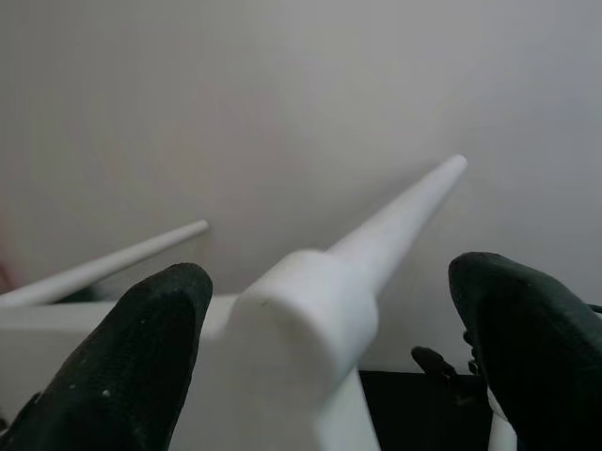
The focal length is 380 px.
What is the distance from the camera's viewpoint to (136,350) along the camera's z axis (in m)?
0.064

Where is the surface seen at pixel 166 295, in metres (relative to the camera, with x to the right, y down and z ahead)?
(-0.028, 0.014, 0.076)

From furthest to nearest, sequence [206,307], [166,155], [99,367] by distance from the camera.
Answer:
1. [166,155]
2. [206,307]
3. [99,367]

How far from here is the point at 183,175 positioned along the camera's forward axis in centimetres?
81.1

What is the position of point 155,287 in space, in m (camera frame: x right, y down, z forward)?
(-0.030, 0.013, 0.077)

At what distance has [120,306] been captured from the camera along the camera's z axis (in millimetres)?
73

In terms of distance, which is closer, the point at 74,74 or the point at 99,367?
the point at 99,367

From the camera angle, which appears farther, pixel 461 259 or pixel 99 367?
pixel 461 259

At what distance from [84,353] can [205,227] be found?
77.0 cm

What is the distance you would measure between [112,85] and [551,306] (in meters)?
0.914

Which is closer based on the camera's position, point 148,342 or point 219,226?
point 148,342

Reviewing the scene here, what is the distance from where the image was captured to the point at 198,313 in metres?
0.090

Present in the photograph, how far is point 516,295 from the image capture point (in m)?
0.073

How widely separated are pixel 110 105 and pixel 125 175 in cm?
14.9

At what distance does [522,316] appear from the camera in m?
0.071

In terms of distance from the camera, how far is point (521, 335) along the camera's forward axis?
7.1cm

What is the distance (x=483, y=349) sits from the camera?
85 mm

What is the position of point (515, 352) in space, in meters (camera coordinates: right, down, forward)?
(0.040, 0.024, 0.073)

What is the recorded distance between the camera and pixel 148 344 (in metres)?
0.067

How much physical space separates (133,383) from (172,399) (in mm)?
14

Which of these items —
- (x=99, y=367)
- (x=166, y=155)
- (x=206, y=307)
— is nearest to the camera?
(x=99, y=367)
